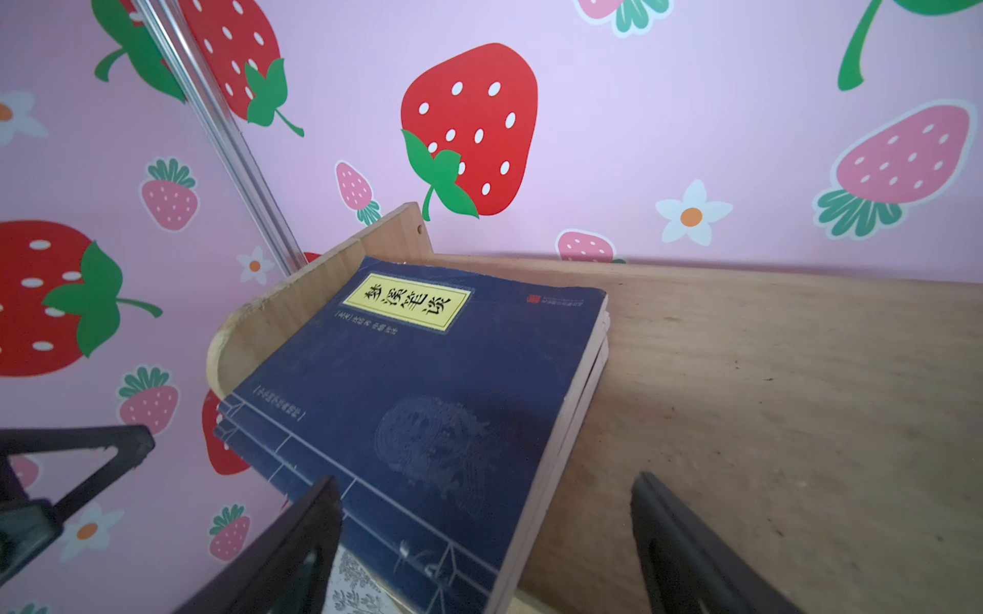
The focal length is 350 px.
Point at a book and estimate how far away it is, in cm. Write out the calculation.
Location: (425, 395)
Edges: (347, 548), (457, 270)
Span in the image = sqrt((457 - 347)**2 + (548 - 270)**2) = 299 px
True span ~ 14.1 cm
Distance = focal length * true span / span in the image = 350 * 14.1 / 299 = 16.5 cm
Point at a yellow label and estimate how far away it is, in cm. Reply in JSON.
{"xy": [421, 303], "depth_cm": 21.1}
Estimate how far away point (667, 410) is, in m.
0.152
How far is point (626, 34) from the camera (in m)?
0.289
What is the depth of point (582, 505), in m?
0.129
